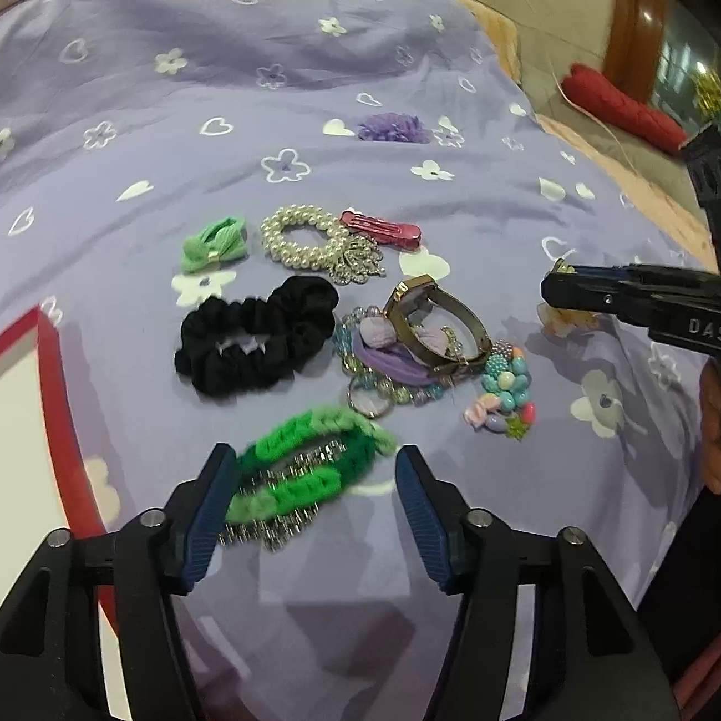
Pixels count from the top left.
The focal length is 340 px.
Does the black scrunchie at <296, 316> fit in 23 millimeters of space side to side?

no

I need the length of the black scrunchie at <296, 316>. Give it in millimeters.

85 millimeters

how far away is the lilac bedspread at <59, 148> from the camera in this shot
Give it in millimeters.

260 millimeters

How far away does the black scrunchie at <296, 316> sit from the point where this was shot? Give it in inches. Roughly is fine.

7 inches

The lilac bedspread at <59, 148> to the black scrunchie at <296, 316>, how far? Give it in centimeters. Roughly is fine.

39 centimeters

